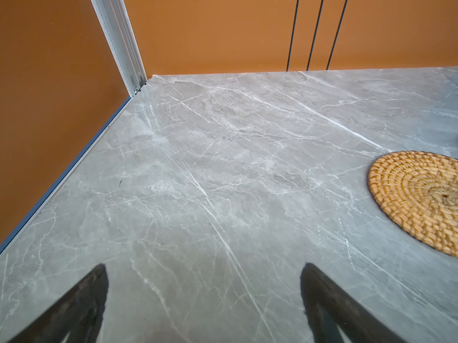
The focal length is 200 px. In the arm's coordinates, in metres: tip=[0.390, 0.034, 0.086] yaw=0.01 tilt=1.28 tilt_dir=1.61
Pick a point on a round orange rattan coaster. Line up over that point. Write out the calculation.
Round orange rattan coaster: at (435, 194)
Spot straight below the gripper: (214, 315)
Error right in the picture ≈ 0.203 m
Error up in the picture ≈ 0.074 m
Picture right, in the arm's axes = (cos(yaw), sin(yaw)) = (cos(0.01), sin(0.01)) = (1.000, 0.010)
Picture up, in the arm's axes = (-sin(yaw), cos(yaw)) = (-0.010, 1.000)
Move = error right × picture right + error up × picture up = 0.203 × (1.000, 0.010) + 0.074 × (-0.010, 1.000) = (0.202, 0.076) m
Target = tip + move = (0.390, 0.034) + (0.202, 0.076) = (0.592, 0.110) m
Length of the move = √(0.202² + 0.076²) = 0.216 m
Lined up before moving (within 0.02 m)? 0.216 ≥ 0.02, so no
